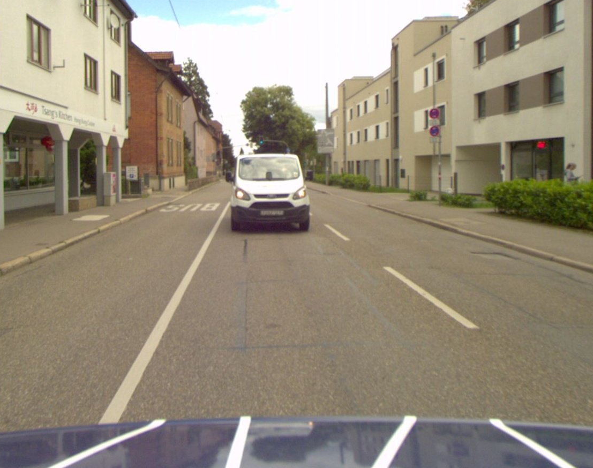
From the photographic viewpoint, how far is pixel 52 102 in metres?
14.1

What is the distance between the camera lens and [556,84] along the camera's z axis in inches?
792

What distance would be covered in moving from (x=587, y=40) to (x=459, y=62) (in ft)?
34.6

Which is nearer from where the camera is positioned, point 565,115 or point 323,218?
point 323,218

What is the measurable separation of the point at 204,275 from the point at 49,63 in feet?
34.1

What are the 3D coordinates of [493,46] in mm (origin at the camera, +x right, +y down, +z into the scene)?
(9479, -9229, 24105)

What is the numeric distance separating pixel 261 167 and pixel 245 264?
5444mm

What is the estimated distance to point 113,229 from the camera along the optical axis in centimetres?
1355

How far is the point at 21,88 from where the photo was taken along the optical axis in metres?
12.0

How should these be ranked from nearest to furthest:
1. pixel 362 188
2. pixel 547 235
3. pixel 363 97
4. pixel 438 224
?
pixel 547 235, pixel 438 224, pixel 362 188, pixel 363 97

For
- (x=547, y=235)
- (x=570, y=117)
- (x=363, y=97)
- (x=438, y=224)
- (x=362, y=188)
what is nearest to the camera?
(x=547, y=235)

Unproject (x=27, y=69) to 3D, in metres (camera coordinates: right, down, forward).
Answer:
(-7.52, -4.53, 12.35)

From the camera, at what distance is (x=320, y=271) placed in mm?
8363

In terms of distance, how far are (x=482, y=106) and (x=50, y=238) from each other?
22.6 m

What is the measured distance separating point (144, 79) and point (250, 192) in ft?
80.2

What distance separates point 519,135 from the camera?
22.4m

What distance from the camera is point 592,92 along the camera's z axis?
1800 centimetres

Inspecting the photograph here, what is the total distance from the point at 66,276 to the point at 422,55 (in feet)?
103

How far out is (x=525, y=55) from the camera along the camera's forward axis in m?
21.5

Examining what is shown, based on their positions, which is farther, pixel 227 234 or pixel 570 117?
pixel 570 117

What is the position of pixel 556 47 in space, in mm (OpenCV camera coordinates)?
(9996, -7318, 19454)

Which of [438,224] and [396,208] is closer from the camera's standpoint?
[438,224]

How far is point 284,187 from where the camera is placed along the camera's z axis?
12.3m
